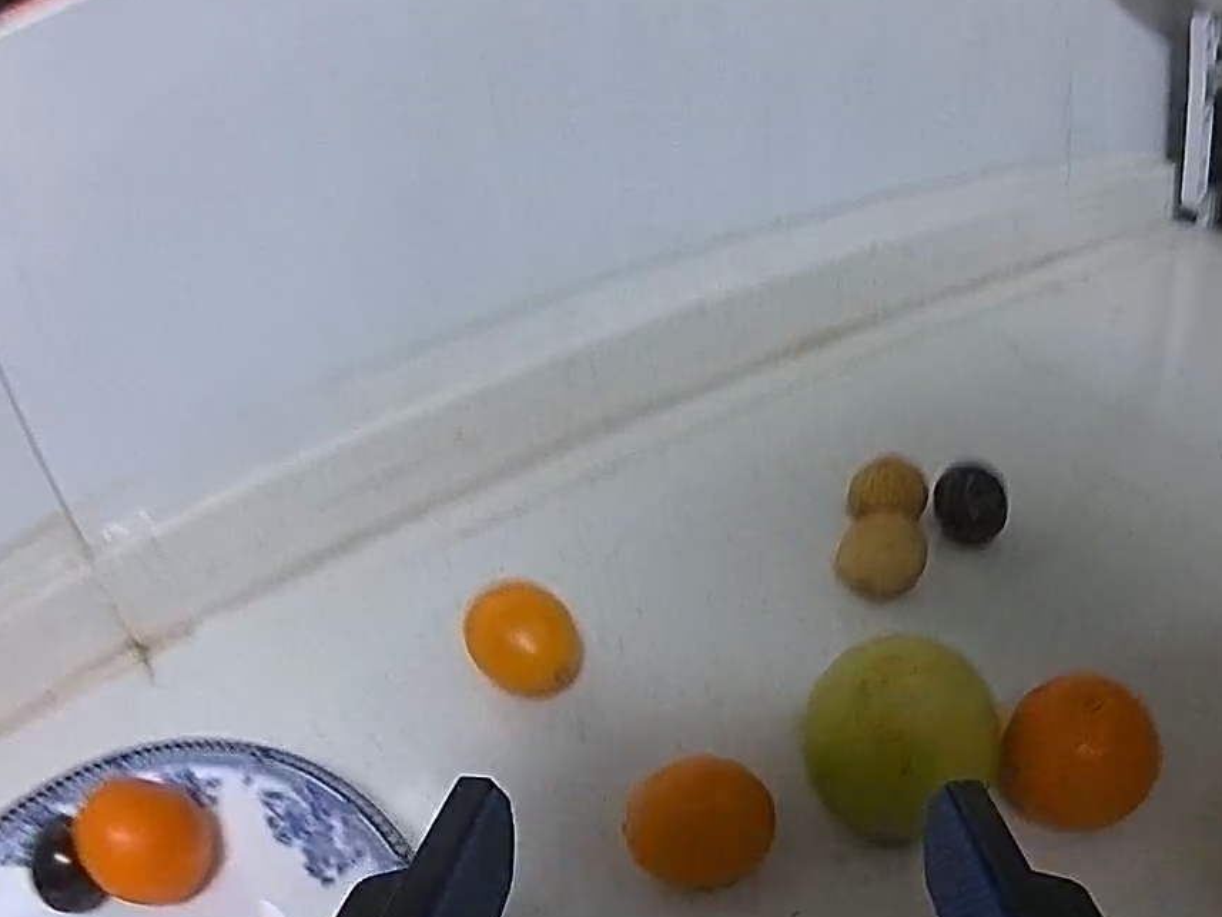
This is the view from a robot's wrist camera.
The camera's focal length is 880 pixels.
Tell me the distance from the camera to the small orange. 19.1 cm.
The small orange width? 3.5 cm.
